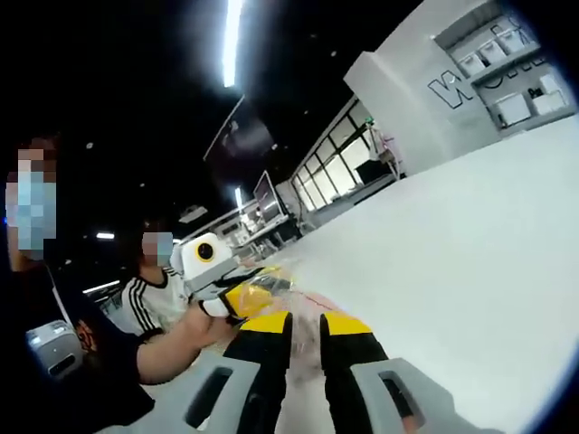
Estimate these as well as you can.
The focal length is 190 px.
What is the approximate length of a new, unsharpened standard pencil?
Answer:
A new, unsharpened standard pencil is approximately 19 centimetres long.
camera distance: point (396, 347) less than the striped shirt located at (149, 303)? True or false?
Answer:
True.
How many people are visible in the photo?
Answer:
Two people are visible in the photo.
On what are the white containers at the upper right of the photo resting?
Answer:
The white containers are resting on shelves set into the white wall.
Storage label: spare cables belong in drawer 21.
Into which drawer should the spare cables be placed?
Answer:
The spare cables should be placed in drawer 21.
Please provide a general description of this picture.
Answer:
The picture shows a tilted view of a room with a dark ceiling, where yellow-tipped black gripper fingers extend beside a broad white surface and two masked people are at the left, near a white and yellow device.
